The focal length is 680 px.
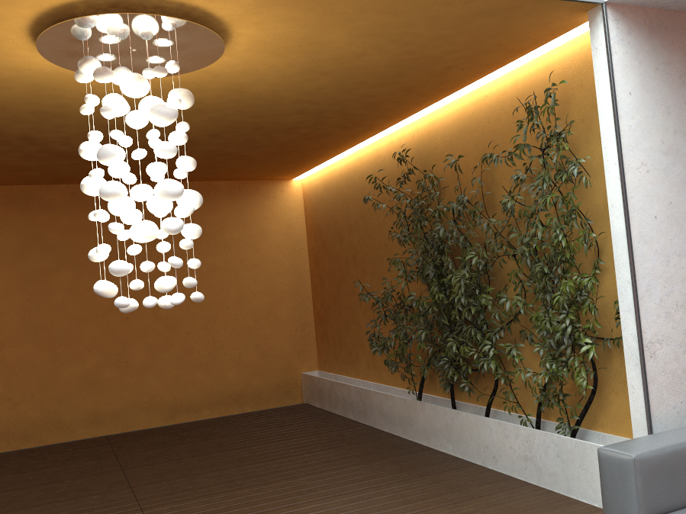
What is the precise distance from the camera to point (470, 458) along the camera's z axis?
5457 millimetres

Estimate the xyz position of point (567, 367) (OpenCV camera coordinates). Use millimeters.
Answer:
(1470, 723, 4446)

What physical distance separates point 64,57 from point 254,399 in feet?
18.9

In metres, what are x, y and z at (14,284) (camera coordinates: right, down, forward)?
(-3.75, 0.32, 7.70)

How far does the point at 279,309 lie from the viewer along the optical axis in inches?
352

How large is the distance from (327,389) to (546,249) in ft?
13.3

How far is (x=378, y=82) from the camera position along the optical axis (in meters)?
5.06

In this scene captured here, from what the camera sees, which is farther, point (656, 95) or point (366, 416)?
point (366, 416)

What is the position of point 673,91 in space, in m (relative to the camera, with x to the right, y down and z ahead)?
(1.98, -0.99, 4.07)

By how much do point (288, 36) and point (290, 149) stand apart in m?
3.25

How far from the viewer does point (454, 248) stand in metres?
5.91

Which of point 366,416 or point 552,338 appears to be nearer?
point 552,338

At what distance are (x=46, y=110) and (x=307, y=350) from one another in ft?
16.4

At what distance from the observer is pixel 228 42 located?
13.0 ft

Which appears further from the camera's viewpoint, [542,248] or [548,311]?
[542,248]

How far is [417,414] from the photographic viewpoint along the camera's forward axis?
6.19m

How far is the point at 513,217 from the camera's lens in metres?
4.92

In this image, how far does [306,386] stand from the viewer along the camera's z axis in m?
8.85

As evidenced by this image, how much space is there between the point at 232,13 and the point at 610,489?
2999 mm

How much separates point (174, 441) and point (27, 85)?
422cm

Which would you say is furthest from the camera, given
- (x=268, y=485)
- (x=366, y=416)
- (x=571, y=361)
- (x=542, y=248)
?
(x=366, y=416)

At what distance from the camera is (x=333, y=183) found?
824cm

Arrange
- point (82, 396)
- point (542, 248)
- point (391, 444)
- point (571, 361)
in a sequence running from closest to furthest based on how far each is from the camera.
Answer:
1. point (571, 361)
2. point (542, 248)
3. point (391, 444)
4. point (82, 396)
